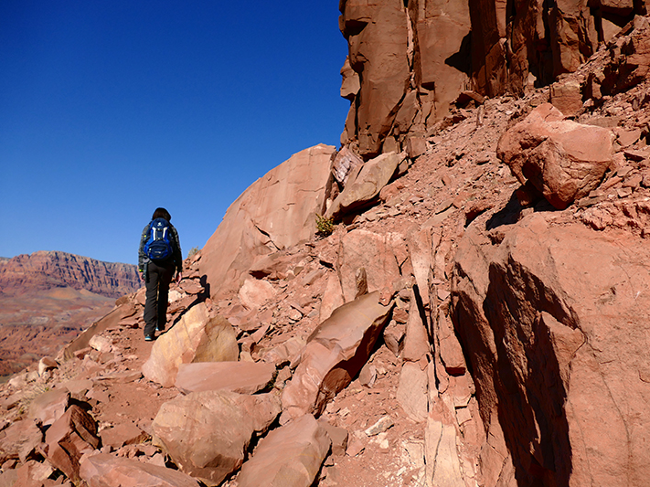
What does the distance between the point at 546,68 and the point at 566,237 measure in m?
7.07

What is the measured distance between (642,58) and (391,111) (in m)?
7.29

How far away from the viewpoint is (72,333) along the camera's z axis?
41.9 metres

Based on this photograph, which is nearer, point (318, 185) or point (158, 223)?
point (158, 223)

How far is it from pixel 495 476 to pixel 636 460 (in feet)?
4.00

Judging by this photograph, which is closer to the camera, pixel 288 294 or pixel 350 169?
pixel 288 294

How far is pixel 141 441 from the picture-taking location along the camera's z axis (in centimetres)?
420

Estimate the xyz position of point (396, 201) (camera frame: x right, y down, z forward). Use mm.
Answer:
(1445, -856, 7439)

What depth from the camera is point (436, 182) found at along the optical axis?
24.0 ft

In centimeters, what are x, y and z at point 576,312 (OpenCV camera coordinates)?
(140, 39, 204)

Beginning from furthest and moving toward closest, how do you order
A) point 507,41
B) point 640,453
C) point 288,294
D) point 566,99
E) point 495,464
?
1. point 507,41
2. point 288,294
3. point 566,99
4. point 495,464
5. point 640,453

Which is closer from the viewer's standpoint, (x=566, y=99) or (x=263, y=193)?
(x=566, y=99)

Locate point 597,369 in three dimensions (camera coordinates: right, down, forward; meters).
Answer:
(1.46, 0.68, 1.97)

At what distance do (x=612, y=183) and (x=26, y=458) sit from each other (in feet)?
20.2

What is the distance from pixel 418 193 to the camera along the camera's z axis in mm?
7243

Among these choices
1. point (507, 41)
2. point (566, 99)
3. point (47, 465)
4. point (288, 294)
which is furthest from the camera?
point (507, 41)

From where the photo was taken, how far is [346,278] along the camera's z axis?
18.6 ft

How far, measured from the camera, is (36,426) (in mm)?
4403

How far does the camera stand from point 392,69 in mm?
11278

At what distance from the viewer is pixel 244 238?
9.77m

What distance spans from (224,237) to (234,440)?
24.5 feet

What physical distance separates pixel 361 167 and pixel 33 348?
45065 millimetres

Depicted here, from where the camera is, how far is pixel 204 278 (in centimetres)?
972
